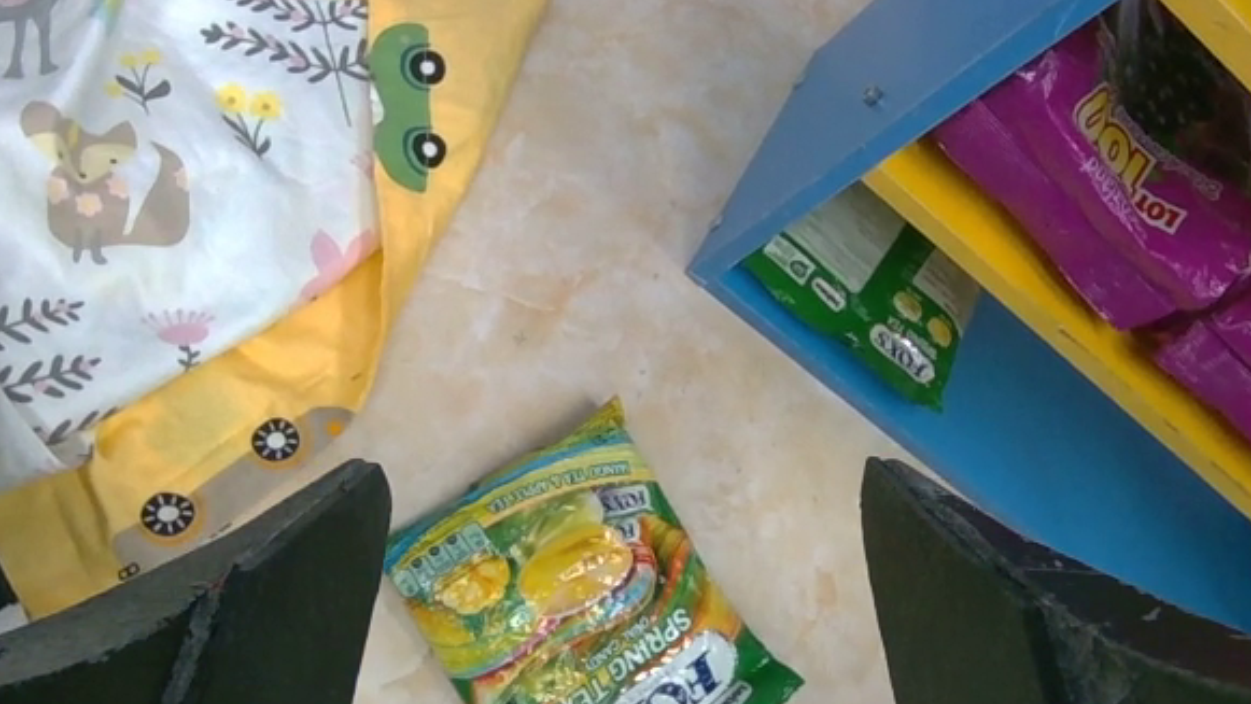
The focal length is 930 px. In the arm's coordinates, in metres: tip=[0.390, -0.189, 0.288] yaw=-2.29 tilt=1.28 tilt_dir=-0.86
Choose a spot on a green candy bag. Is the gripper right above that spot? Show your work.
Green candy bag: pixel (616, 679)
Where the gripper would land: (349, 623)
Offset right in the picture ≈ 0.113 m
Offset up in the picture ≈ -0.018 m
Picture right, in the arm's axes = (cos(yaw), sin(yaw)) = (cos(-2.29), sin(-2.29)) = (-0.659, -0.752)
Picture up, in the arm's axes = (-sin(yaw), cos(yaw)) = (0.752, -0.659)
Move = offset right * picture right + offset up * picture up = 0.113 * (-0.659, -0.752) + (-0.018) * (0.752, -0.659) = (-0.088, -0.073) m
New position = tip + move = (0.390, -0.189) + (-0.088, -0.073) = (0.302, -0.262) m
Length of the move = sqrt((-0.088)^2 + (-0.073)^2) = 0.114 m
Lined up (within 0.02 m)? 0.114 >= 0.02, so no
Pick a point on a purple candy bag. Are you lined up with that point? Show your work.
Purple candy bag: pixel (1122, 298)
Where the gripper would land: (349, 623)
Offset right in the picture ≈ 0.277 m
Offset up in the picture ≈ 0.130 m
Picture right, in the arm's axes = (cos(yaw), sin(yaw)) = (cos(-2.29), sin(-2.29)) = (-0.659, -0.752)
Picture up, in the arm's axes = (-sin(yaw), cos(yaw)) = (0.752, -0.659)
Move = offset right * picture right + offset up * picture up = 0.277 * (-0.659, -0.752) + 0.130 * (0.752, -0.659) = (-0.085, -0.294) m
New position = tip + move = (0.390, -0.189) + (-0.085, -0.294) = (0.305, -0.483) m
Length of the move = sqrt((-0.085)^2 + (-0.294)^2) = 0.306 m
Lined up (within 0.02 m)? 0.306 >= 0.02, so no
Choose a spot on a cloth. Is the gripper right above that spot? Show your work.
Cloth: pixel (102, 125)
Where the gripper would land: (349, 623)
Offset right in the picture ≈ -0.118 m
Offset up in the picture ≈ 0.180 m
Picture right, in the arm's axes = (cos(yaw), sin(yaw)) = (cos(-2.29), sin(-2.29)) = (-0.659, -0.752)
Picture up, in the arm's axes = (-sin(yaw), cos(yaw)) = (0.752, -0.659)
Move = offset right * picture right + offset up * picture up = -0.118 * (-0.659, -0.752) + 0.180 * (0.752, -0.659) = (0.213, -0.030) m
New position = tip + move = (0.390, -0.189) + (0.213, -0.030) = (0.603, -0.219) m
Length of the move = sqrt(0.213^2 + (-0.030)^2) = 0.215 m
Lined up (within 0.02 m)? 0.215 >= 0.02, so no
